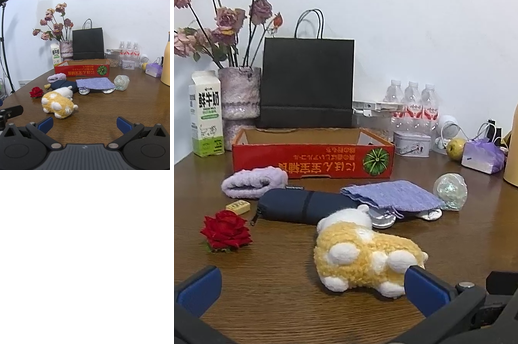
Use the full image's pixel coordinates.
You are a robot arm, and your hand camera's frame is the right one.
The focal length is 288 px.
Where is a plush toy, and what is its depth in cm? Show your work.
Location: (367, 258)
Edges: (336, 291), (380, 233)
Size in the image = √((380 − 336)² + (291 − 233)²) = 73 px
Real size ≈ 6.6 cm
Depth = focal length × real size / size in the image = 288 × 6.6 / 73 = 26.0 cm
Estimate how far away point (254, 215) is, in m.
0.408
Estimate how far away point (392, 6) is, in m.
0.755
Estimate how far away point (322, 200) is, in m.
0.392
